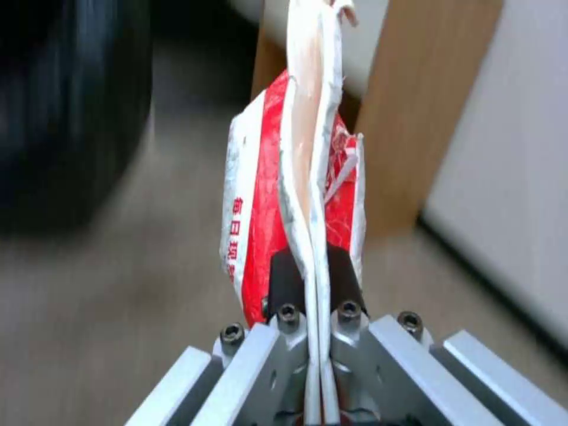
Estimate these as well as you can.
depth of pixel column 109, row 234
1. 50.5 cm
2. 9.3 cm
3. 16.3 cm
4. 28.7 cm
1
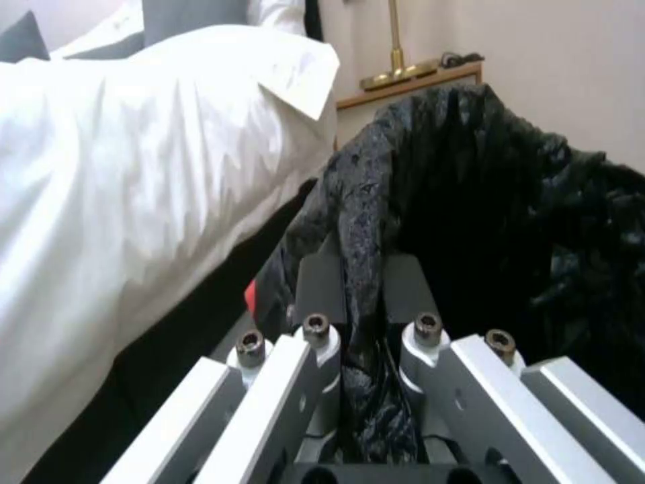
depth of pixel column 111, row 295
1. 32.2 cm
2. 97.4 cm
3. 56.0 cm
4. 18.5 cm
1
